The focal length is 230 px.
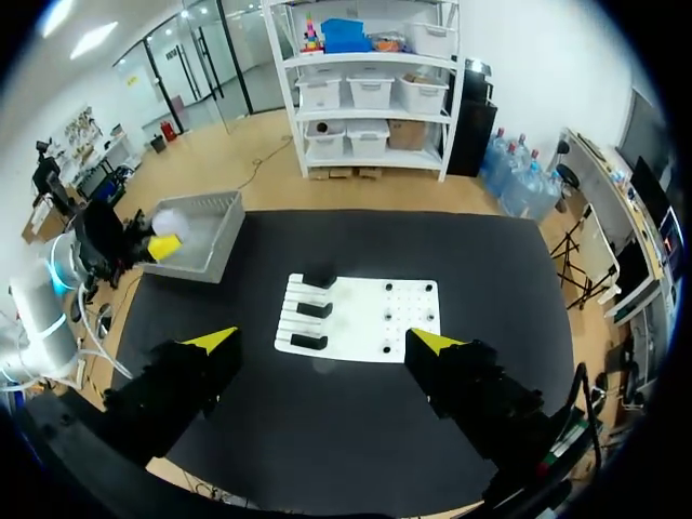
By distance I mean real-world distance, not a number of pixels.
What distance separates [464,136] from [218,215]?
1718mm

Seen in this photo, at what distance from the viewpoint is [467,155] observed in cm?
149.2

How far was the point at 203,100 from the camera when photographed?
274.7 cm

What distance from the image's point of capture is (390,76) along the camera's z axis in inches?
45.05

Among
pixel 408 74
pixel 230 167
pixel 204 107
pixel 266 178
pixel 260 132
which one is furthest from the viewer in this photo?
pixel 204 107

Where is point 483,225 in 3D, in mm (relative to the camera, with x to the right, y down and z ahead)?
(382, -68, 483)

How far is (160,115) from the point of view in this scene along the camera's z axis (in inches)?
109.68

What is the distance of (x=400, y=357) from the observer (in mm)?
347

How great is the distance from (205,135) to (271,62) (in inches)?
59.87

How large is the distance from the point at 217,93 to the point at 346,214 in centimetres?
325.5

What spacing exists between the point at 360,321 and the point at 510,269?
0.369 metres

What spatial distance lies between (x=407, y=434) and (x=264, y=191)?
74.42 inches

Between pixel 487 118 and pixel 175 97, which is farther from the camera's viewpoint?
pixel 175 97

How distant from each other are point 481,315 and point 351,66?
190.9 cm

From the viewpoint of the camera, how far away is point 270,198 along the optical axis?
1.771 meters

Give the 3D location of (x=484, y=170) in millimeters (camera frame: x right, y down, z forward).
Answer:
(1314, -707, 1556)

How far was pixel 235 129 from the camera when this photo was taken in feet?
9.084

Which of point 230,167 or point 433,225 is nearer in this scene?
point 433,225

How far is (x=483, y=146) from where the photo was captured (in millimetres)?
1375

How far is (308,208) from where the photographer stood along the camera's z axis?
1.660m

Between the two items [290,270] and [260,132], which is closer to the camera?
[290,270]

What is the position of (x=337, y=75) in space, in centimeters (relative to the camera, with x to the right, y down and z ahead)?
(4.0, -122.4, 123.1)

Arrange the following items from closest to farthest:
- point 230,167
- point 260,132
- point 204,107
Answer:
1. point 230,167
2. point 260,132
3. point 204,107
